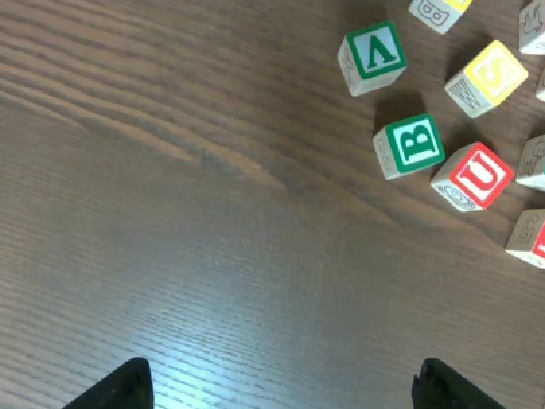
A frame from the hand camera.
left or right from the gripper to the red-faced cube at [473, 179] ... Right
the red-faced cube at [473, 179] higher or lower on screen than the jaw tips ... Higher
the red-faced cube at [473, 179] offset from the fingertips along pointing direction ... 17.5 centimeters
